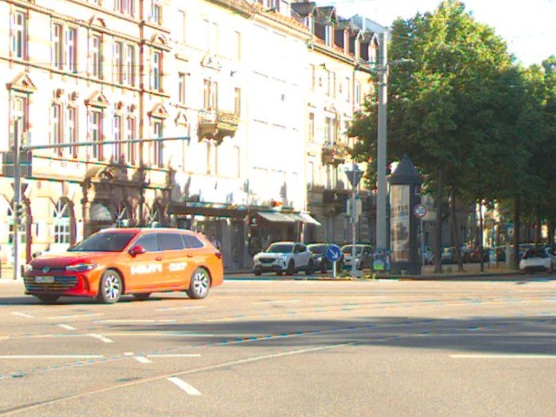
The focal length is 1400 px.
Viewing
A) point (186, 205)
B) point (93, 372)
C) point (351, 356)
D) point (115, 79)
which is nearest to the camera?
point (93, 372)

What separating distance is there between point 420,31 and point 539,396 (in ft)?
185

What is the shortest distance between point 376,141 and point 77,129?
14415 millimetres

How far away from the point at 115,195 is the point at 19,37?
35.9 feet

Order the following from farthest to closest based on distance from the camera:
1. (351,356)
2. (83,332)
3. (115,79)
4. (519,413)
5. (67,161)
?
1. (115,79)
2. (67,161)
3. (83,332)
4. (351,356)
5. (519,413)

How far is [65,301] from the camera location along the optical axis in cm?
2925

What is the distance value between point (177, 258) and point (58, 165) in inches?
1472

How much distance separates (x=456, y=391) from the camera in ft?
42.8

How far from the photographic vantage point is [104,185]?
6986 centimetres

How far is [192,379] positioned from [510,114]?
57.2m

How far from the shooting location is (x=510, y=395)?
41.8ft

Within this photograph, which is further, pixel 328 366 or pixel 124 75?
pixel 124 75

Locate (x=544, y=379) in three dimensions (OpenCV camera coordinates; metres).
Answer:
(2.72, 1.66, 14.16)

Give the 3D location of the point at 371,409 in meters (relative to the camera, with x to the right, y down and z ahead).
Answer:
(0.77, 1.59, 11.56)

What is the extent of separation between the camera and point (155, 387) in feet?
42.8

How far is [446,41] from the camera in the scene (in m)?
70.8

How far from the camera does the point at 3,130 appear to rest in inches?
2413

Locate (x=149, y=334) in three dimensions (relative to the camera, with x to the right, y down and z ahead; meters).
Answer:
(-1.76, 1.66, 19.52)

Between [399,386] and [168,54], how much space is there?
6502 centimetres

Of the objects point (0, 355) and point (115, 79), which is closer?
point (0, 355)

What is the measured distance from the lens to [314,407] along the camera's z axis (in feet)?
38.6

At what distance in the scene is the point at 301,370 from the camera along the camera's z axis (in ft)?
48.2

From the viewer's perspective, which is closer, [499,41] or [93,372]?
[93,372]
